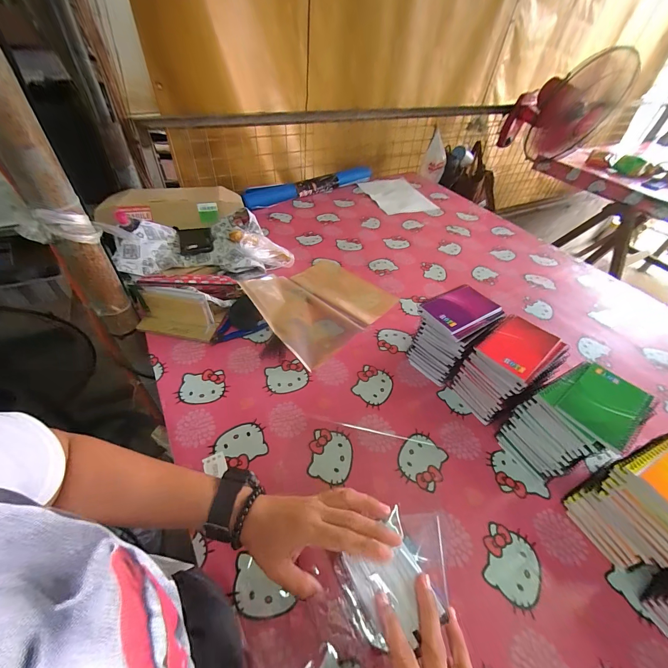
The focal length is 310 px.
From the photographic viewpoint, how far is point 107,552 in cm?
19.4

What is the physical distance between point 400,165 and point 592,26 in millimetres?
1607

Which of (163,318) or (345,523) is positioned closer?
(345,523)

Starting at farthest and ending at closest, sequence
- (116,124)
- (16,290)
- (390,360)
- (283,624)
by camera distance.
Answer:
(16,290), (116,124), (390,360), (283,624)

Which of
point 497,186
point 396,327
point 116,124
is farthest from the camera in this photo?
point 497,186

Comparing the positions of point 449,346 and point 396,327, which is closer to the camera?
point 449,346

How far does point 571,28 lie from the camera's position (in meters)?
1.69

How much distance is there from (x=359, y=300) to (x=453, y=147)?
1.21 meters

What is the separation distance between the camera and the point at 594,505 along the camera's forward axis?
0.42m

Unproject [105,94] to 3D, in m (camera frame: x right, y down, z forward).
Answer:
(-0.621, -0.653, 0.837)

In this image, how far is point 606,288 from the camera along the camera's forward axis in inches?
34.07

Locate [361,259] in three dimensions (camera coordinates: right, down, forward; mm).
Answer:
(79, -215, 891)

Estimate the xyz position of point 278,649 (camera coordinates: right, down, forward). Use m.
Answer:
(-0.062, 0.350, 0.340)

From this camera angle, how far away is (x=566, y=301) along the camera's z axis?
2.679ft

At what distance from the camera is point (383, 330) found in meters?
0.70

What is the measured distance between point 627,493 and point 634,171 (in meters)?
2.00

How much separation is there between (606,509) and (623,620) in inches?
4.80

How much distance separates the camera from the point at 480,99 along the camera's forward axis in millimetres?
1690

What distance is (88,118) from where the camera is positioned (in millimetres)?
914

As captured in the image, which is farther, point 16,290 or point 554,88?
point 16,290

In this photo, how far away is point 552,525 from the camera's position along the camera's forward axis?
1.440ft

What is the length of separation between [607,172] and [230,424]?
2.30 m

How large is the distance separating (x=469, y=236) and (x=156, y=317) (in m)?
0.96
